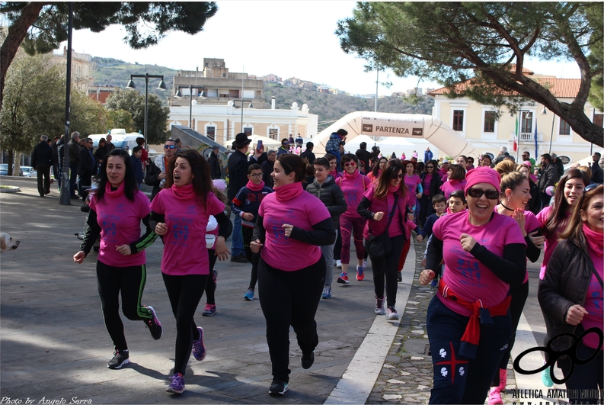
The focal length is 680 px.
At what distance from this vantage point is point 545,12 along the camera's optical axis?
652 inches

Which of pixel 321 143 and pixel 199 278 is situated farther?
pixel 321 143

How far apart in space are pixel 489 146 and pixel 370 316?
6178 cm

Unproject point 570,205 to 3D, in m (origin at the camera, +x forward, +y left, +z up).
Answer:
(4.98, -1.97, -0.02)

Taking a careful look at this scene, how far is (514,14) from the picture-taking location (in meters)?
17.2

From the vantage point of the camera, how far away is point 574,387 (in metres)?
3.83

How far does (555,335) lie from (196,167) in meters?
2.87

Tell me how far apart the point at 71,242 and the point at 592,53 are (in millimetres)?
15254

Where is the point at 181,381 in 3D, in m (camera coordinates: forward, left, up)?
(4.80, 0.86, -1.27)

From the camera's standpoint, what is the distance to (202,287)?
5.16 meters

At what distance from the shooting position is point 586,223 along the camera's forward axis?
13.1 ft

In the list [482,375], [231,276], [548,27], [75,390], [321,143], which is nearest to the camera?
[482,375]

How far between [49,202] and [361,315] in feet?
43.2

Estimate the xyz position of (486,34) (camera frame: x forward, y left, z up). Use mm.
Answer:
(18630, -5077, 4615)

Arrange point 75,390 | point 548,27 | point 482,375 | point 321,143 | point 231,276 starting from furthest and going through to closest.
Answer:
point 321,143, point 548,27, point 231,276, point 75,390, point 482,375

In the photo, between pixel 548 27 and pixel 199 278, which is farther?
pixel 548 27

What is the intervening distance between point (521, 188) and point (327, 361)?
7.09ft

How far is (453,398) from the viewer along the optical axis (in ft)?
12.3

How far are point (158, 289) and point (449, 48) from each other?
1262cm

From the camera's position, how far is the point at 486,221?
4047mm

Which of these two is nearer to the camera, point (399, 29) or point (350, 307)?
point (350, 307)

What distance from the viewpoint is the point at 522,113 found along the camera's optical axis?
6470 centimetres

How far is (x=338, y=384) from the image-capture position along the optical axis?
5.20m
